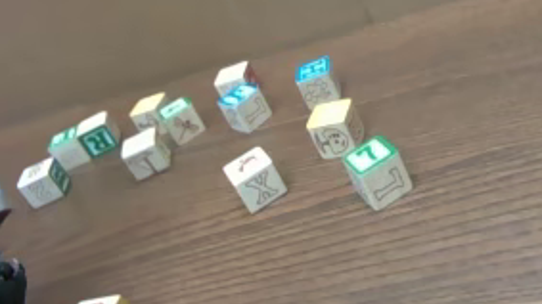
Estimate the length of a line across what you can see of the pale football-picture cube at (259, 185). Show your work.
Real span ≈ 3.8 cm
Edge pixels: (242, 157), (270, 202)
Apparent span = √((270 − 242)² + (202 − 157)²) = 53 px
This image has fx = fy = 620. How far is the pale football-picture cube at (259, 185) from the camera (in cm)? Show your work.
Distance from the camera = focal length × real span / apparent span = 620 × 3.8 / 53 = 44.5 cm
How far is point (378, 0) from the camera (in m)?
0.636
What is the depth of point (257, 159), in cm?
44.0
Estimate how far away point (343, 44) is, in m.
0.632
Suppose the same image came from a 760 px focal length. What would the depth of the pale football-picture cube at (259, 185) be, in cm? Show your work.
Distance from the camera = focal length × real span / apparent span = 760 × 3.8 / 53 = 54.5 cm
